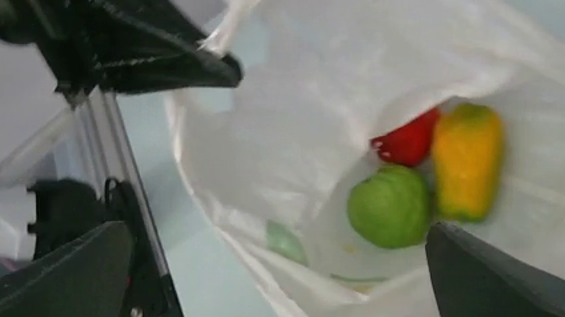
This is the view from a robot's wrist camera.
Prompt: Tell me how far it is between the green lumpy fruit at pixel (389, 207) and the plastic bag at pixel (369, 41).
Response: 15.4 centimetres.

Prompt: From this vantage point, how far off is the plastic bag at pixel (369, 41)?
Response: 39.7 centimetres.

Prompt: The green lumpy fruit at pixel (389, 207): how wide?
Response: 8.0 centimetres.

